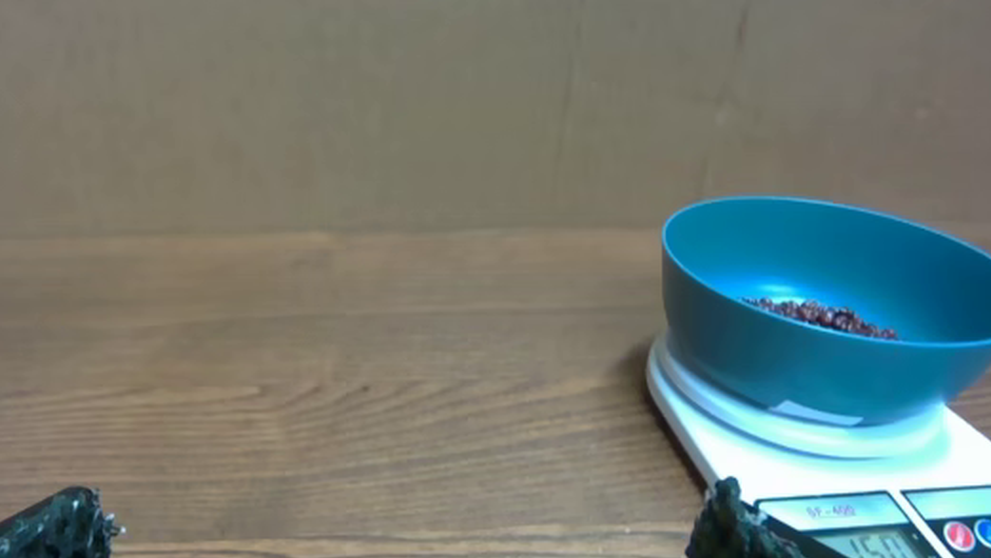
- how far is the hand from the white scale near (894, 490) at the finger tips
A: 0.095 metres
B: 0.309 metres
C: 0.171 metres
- B: 0.309 metres
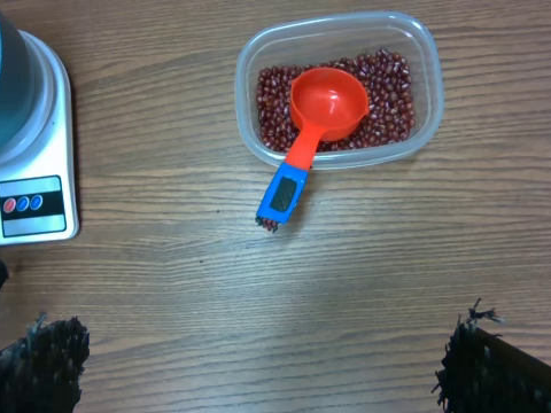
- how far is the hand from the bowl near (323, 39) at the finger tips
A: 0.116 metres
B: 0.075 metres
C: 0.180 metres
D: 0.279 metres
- D: 0.279 metres
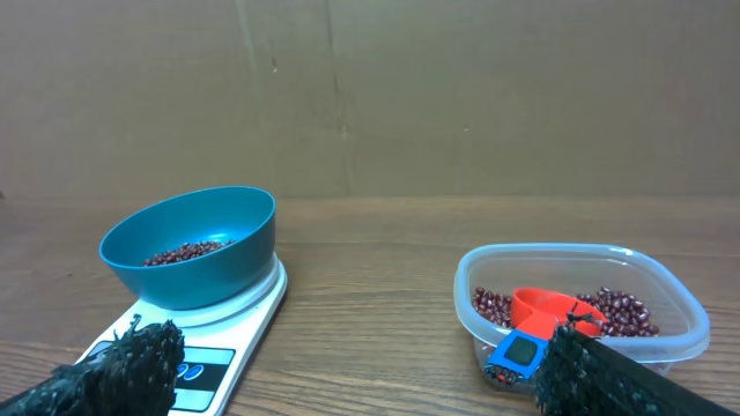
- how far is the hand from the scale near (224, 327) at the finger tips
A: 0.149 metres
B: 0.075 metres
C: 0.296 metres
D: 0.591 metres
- C: 0.296 metres
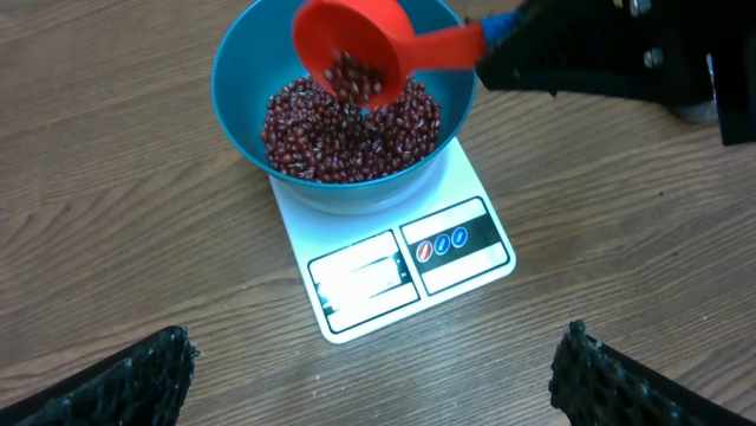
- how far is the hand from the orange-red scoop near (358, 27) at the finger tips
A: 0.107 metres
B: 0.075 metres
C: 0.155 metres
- C: 0.155 metres
